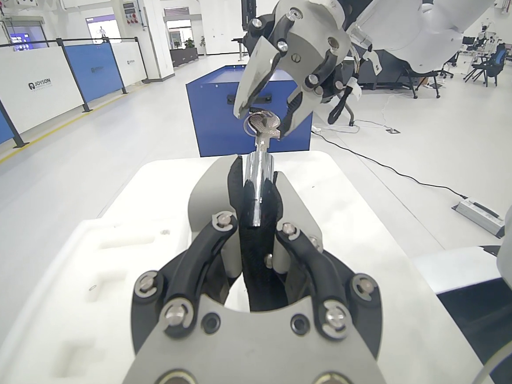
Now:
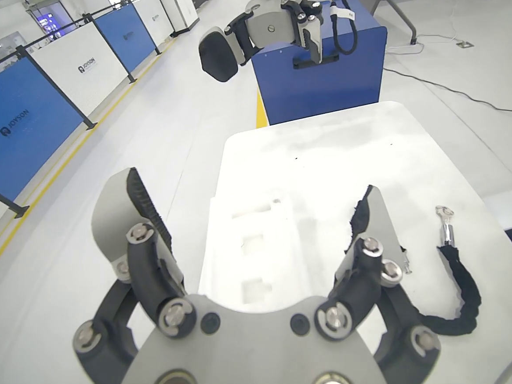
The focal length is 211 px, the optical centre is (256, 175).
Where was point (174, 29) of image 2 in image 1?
[147, 76]
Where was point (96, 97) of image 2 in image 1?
[39, 117]
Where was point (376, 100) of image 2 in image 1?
[306, 149]
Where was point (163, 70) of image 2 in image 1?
[123, 108]
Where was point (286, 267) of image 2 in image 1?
hidden
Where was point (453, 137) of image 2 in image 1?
[382, 204]
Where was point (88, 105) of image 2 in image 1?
[25, 123]
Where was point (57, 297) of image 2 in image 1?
out of view
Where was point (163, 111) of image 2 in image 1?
[108, 143]
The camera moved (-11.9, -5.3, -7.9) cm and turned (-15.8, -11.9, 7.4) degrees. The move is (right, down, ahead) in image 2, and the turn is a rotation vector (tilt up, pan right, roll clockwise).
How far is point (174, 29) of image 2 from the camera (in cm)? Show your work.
Same point in image 1: (147, 76)
Lens distortion: too large to triangulate
Depth by eye ≈ 529.0 cm
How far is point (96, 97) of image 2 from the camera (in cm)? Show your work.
Same point in image 1: (39, 117)
Lens distortion: too large to triangulate
Depth by eye ≈ 312.7 cm
